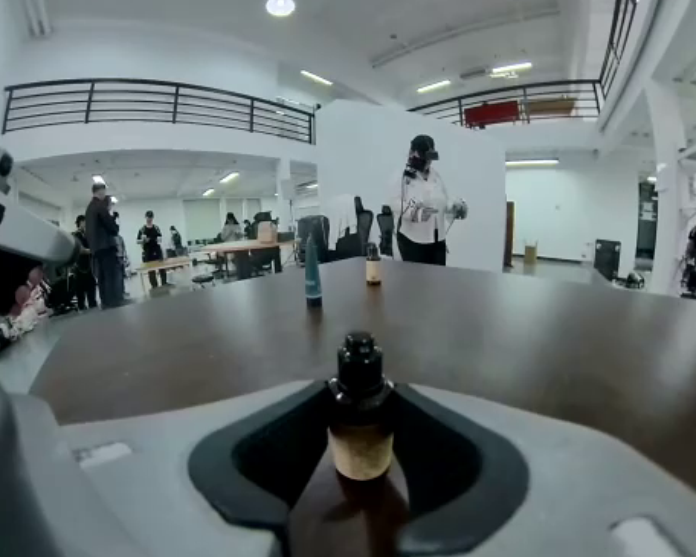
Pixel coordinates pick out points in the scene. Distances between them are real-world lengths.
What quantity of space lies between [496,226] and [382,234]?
1.80m

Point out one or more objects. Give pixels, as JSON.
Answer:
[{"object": "small brown bottle", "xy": [362, 415]}]

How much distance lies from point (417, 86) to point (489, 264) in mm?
7020

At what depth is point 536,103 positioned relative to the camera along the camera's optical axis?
9.721 feet

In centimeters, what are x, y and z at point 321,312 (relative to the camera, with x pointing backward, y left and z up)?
(-33.4, 3.9, -4.9)

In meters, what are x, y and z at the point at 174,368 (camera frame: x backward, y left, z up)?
(-0.191, 0.170, -0.088)

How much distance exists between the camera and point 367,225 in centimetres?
224.2

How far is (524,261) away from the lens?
4183 mm

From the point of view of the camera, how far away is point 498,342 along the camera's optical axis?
0.21m

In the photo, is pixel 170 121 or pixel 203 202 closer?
pixel 170 121

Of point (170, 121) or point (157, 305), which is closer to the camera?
point (157, 305)

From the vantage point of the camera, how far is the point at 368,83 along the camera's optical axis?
18.947 ft

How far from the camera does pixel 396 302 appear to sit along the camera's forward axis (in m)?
0.36

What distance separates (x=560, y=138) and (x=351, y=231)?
4362 mm

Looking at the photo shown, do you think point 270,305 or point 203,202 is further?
point 203,202

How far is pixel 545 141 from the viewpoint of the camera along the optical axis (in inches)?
118.72

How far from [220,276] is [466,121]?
241.85 inches

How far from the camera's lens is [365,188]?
13.585ft
